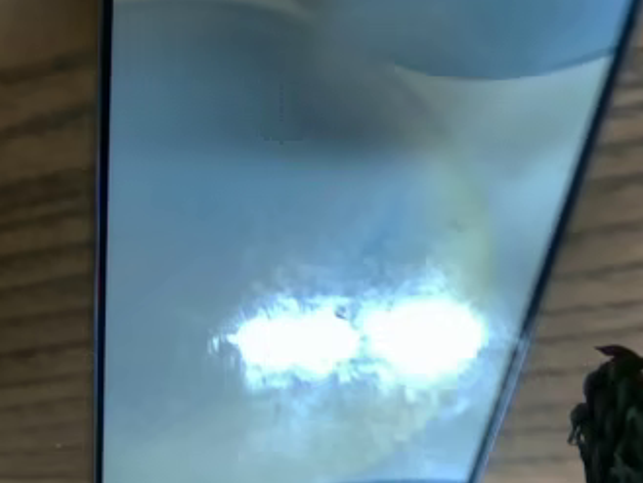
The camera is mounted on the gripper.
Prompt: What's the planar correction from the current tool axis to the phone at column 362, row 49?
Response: 1.9 centimeters to the right, 4.9 centimeters up

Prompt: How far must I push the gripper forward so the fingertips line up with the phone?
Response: 2.0 centimeters

